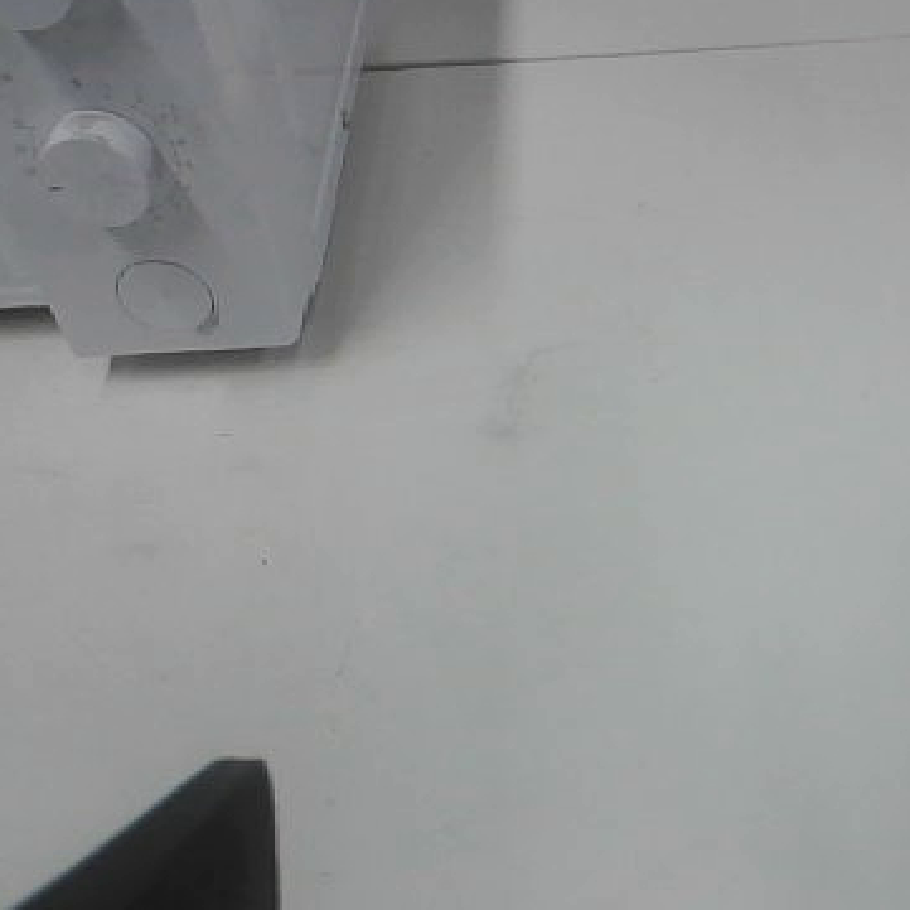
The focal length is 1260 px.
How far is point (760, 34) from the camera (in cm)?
70.0
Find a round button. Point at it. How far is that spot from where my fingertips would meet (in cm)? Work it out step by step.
Where the fingertips would meet: at (640, 846), depth: about 12.0 cm
Round button: at (165, 296), depth: about 49.7 cm
Forward = object depth - fingertip depth = 49.7 - 12.0 = 37.7 cm
Right of the fingertips: about -18.6 cm
Down from the fingertips: about -11.9 cm
Distance = sqrt(forward^2 + right^2 + down^2) = sqrt(37.7^2 + (-18.6)^2 + (-11.9)^2) = 43.7 cm
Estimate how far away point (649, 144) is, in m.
0.635
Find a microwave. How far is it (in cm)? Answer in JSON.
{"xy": [102, 144], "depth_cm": 42.8}
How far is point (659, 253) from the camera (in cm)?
57.6
